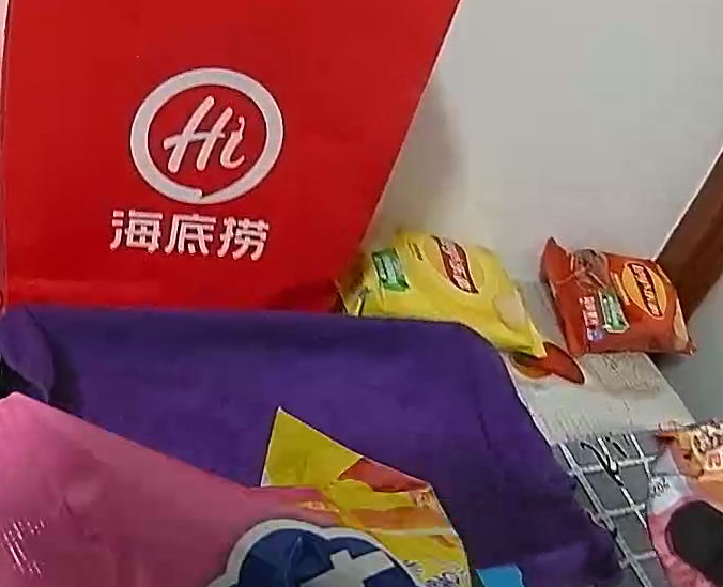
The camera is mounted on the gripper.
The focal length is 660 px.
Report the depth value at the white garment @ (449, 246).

I can't see the white garment here.

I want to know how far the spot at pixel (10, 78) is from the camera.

about 28.5 cm

